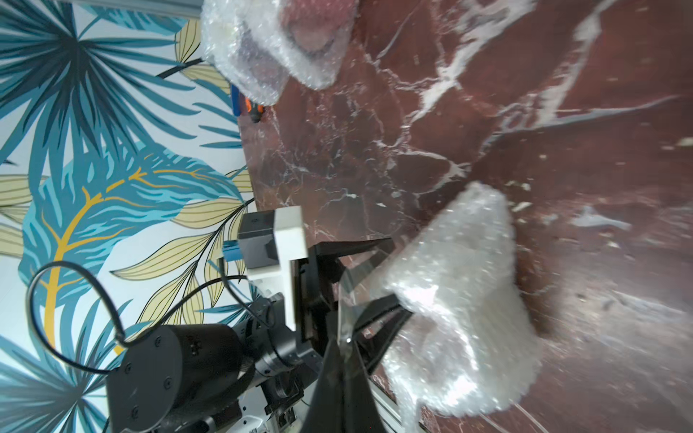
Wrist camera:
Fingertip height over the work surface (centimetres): 17
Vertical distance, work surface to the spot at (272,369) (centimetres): 17
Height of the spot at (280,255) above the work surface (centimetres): 15
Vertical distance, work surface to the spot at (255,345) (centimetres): 18
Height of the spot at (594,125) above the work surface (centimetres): 0
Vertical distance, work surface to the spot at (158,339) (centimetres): 23
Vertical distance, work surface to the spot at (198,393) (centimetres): 22
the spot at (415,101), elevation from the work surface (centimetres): 0
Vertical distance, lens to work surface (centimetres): 21
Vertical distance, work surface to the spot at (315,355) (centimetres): 15
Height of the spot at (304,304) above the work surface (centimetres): 14
